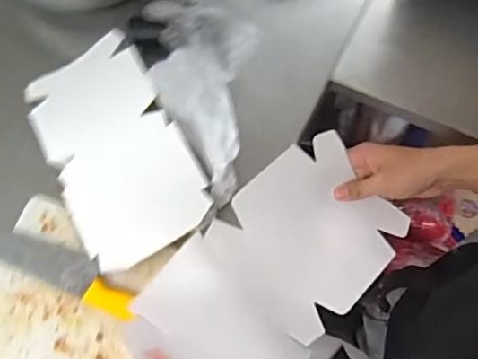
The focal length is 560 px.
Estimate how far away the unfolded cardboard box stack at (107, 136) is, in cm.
76.9
